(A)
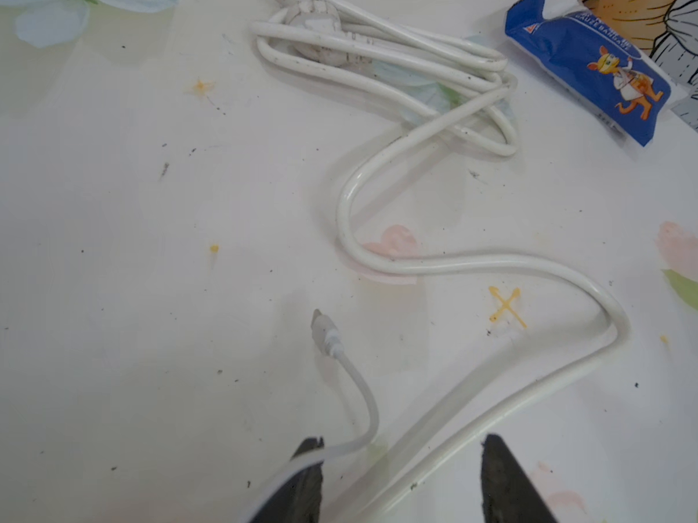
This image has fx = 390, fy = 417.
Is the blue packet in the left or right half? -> Right.
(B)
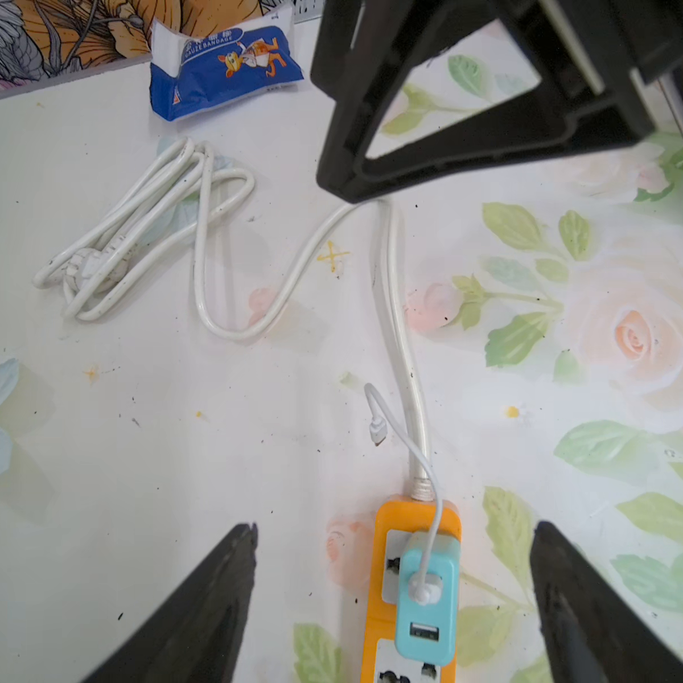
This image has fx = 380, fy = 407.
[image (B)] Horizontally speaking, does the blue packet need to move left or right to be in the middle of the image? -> Right.
